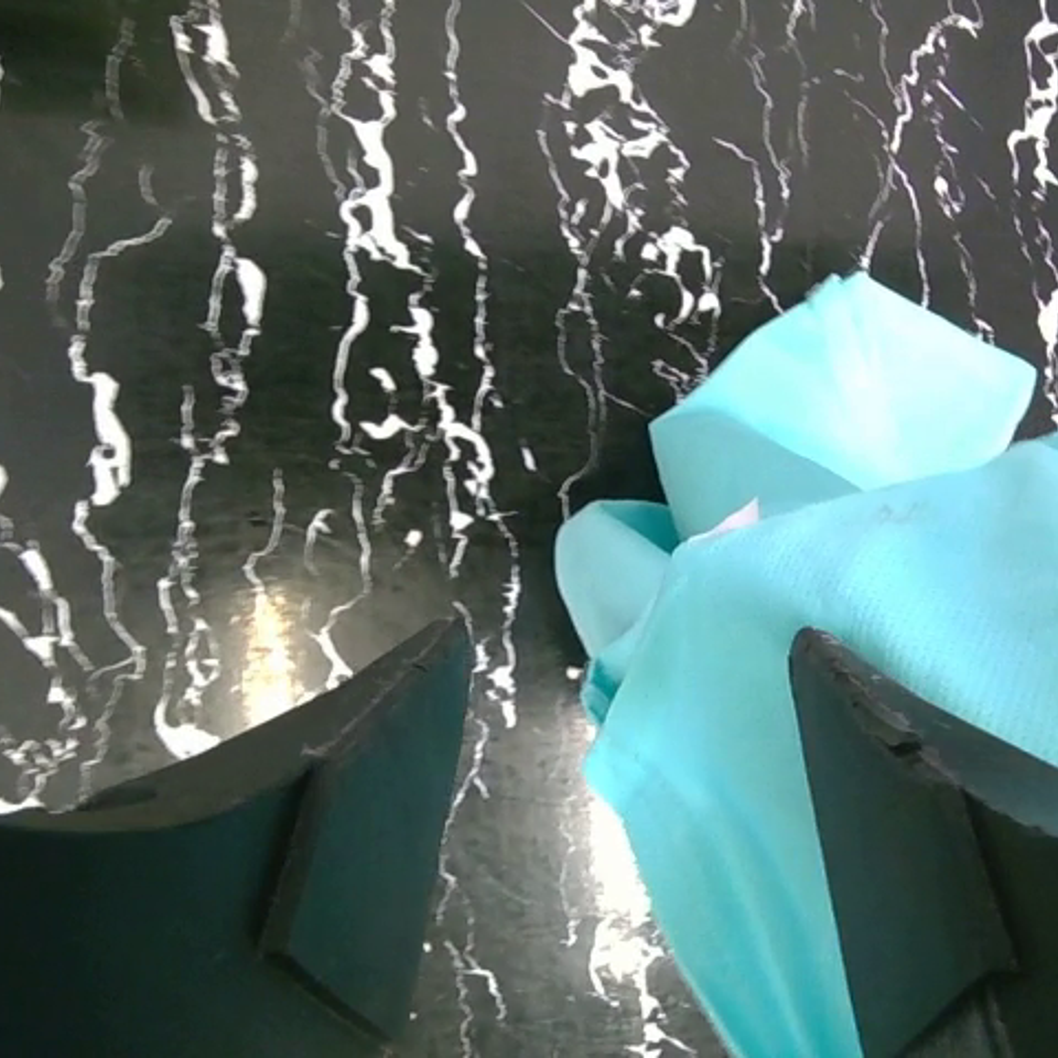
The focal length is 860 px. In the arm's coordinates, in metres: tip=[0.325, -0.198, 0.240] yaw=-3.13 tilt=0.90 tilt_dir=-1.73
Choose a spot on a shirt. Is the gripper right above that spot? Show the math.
Shirt: at (990, 596)
Where the gripper would land: (528, 590)
Gap right in the image: about 0.068 m
Gap up in the image: about 0.009 m
Image right, in the arm's axes = (cos(yaw), sin(yaw)) = (cos(-3.13), sin(-3.13)) = (-1.000, -0.012)
Image up, in the arm's axes = (-sin(yaw), cos(yaw)) = (0.012, -1.000)
Move = gap right * image right + gap up * image up = 0.068 * (-1.000, -0.012) + 0.009 * (0.012, -1.000) = (-0.068, -0.010) m
Target = tip + move = (0.325, -0.198) + (-0.068, -0.010) = (0.257, -0.208) m
Distance to move = sqrt((-0.068)^2 + (-0.010)^2) = 0.069 m
Lined up (within 0.02 m)? 0.069 >= 0.02, so no
